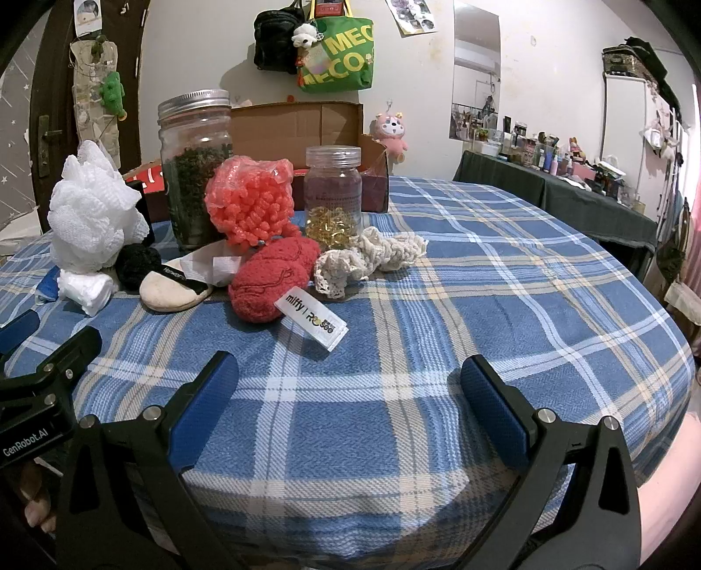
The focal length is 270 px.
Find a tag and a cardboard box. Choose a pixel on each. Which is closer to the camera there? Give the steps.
Tag: pixel (327, 329), depth: about 10.7 cm
Cardboard box: pixel (276, 131), depth: about 44.6 cm
Compare the depths: 10.7 < 44.6
Answer: tag
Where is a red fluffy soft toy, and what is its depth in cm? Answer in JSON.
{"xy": [283, 264], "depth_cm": 12.9}
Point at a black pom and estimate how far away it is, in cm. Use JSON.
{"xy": [137, 260], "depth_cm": 14.5}
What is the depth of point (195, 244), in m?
0.17
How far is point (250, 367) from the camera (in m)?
0.11
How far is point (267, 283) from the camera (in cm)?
12.2
